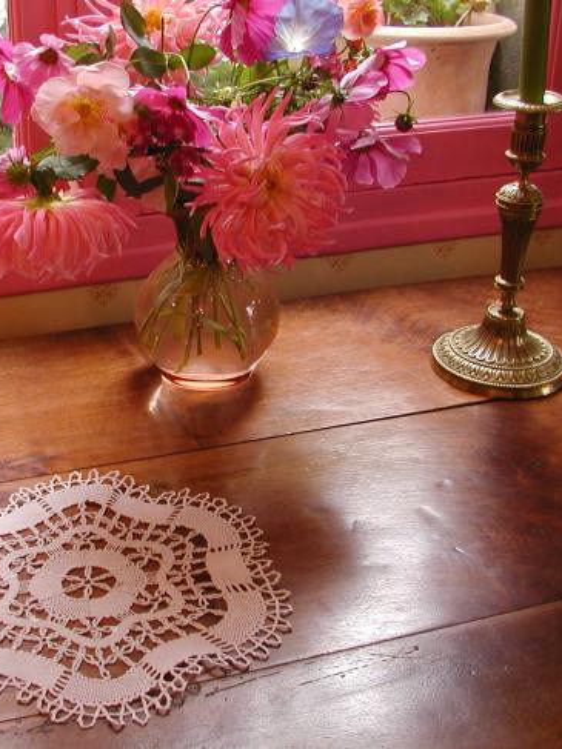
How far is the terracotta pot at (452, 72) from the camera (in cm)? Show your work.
Opposite edges: (374, 32), (515, 32)
Physical size ≈ 17.8 cm
Size in the image = 515 - 374 = 141 px
Focal length ≈ 1080 px
Depth = focal length * physical size / size in the image = 1080 * 17.8 / 141 = 136.3 cm
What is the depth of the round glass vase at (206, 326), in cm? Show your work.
Opposite edges: (133, 318), (280, 318)
Physical size ≈ 14.8 cm
Size in the image = 280 - 133 = 147 px
Depth = focal length * physical size / size in the image = 1080 * 14.8 / 147 = 108.7 cm
